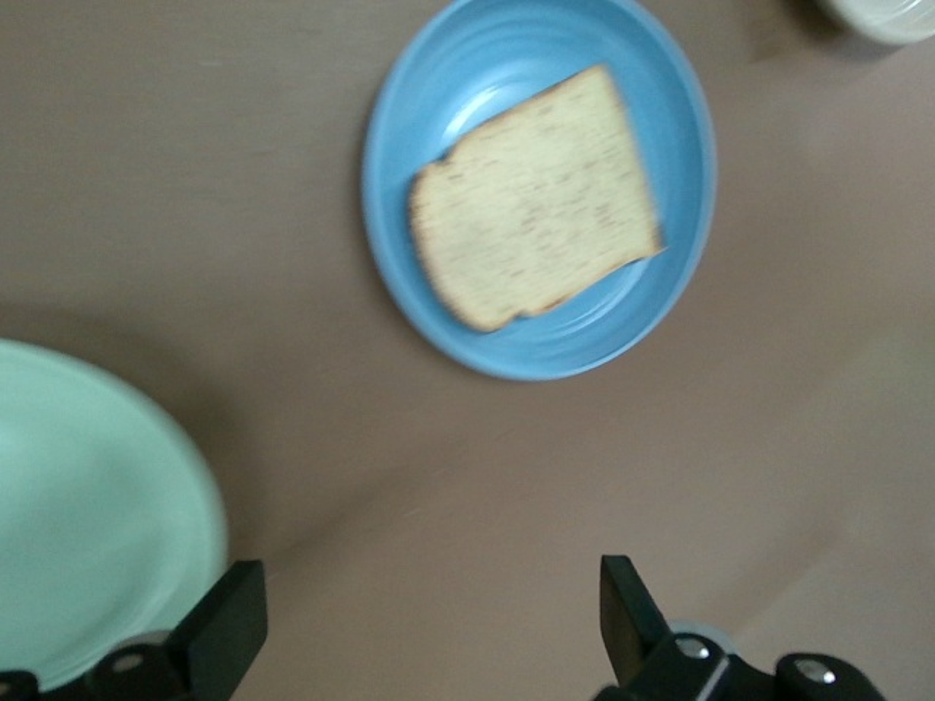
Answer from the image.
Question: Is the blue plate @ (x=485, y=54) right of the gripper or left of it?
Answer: right

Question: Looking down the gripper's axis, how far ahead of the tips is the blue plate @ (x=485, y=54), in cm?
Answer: ~13.4 centimetres

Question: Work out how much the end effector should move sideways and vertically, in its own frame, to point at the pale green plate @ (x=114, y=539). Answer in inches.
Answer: 6.3 inches to the left, 1.3 inches down

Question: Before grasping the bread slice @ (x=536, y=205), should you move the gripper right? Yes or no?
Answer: yes

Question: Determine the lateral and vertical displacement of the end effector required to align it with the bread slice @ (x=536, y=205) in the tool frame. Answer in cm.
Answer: 4.4 centimetres to the right, 12.9 centimetres up

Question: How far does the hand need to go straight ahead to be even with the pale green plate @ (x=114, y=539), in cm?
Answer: ~9.9 centimetres

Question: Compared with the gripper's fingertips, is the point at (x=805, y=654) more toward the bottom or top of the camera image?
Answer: bottom

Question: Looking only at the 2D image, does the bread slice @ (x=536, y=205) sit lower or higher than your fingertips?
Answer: higher

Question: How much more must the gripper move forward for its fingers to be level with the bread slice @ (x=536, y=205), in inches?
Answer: ~5.6 inches

